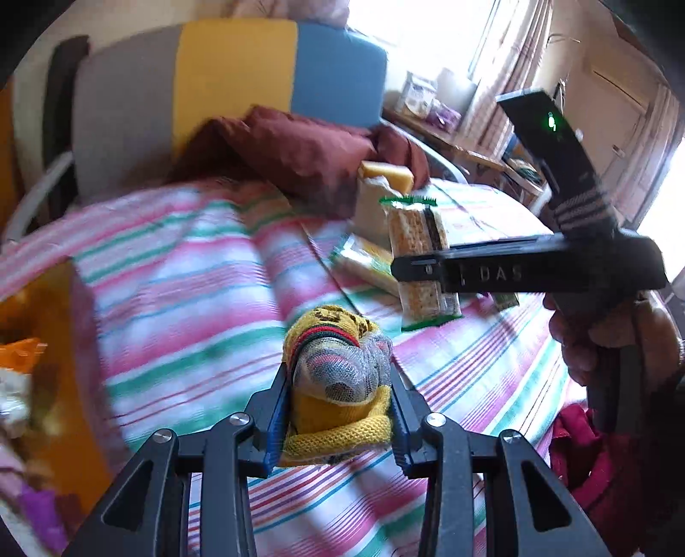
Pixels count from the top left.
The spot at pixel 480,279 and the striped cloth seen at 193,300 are 20.8 cm apart.
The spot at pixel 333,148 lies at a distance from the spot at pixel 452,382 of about 30.5 cm.
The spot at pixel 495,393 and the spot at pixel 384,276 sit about 16.1 cm from each other.
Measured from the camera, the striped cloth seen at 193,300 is 19.9 cm away.
